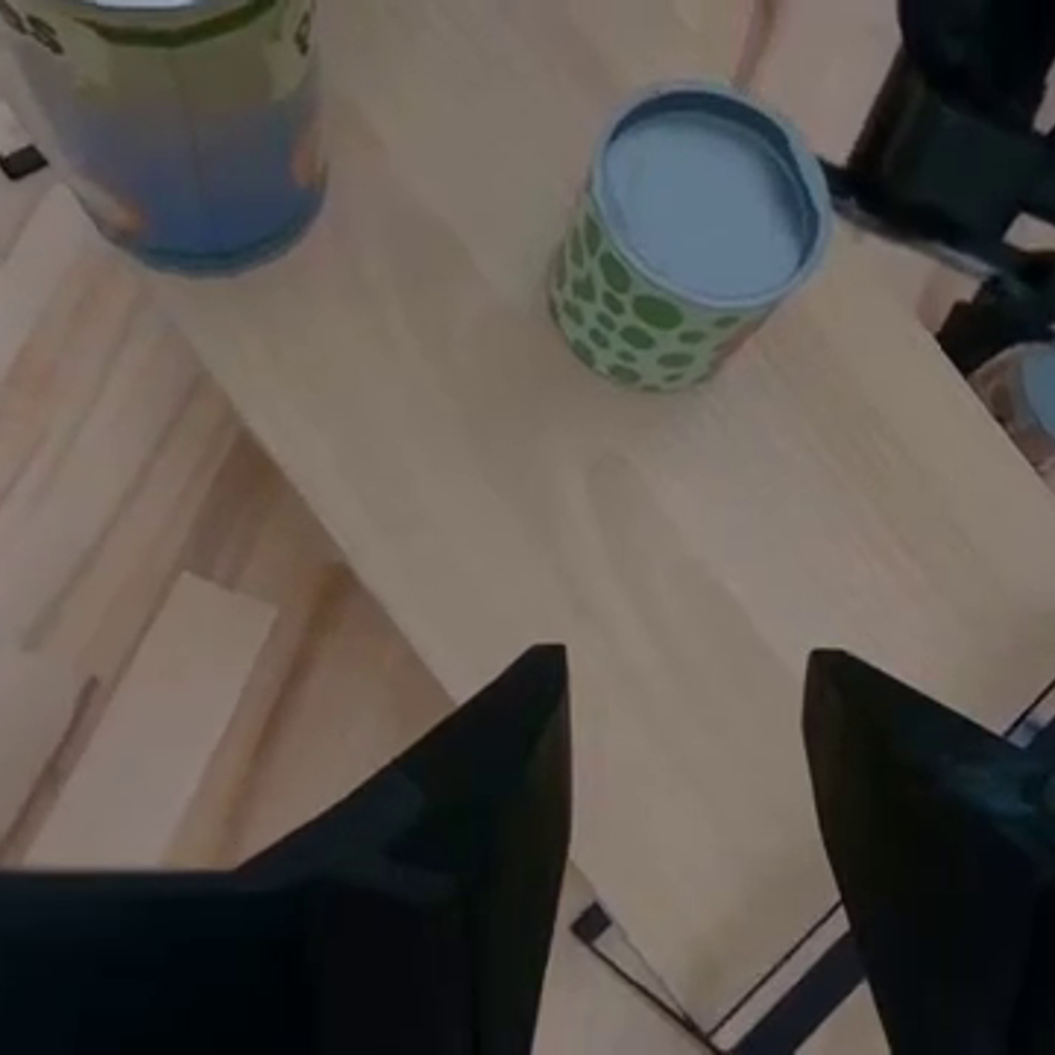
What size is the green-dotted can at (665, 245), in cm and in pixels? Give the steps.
Actual size ≈ 8.3 cm
Edges: (570, 344), (784, 123)
Size in the image = √((784 − 570)² + (344 − 123)²) = 308 px
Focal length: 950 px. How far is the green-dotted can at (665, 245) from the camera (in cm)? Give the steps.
Depth = focal length × actual size ÷ size in the image = 950 × 8.3 ÷ 308 = 25.6 cm
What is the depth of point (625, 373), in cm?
27.7
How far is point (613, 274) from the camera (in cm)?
24.0
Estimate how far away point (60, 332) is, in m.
0.38
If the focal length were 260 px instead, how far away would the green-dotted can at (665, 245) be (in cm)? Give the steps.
Depth = focal length × actual size ÷ size in the image = 260 × 8.3 ÷ 308 = 7.0 cm
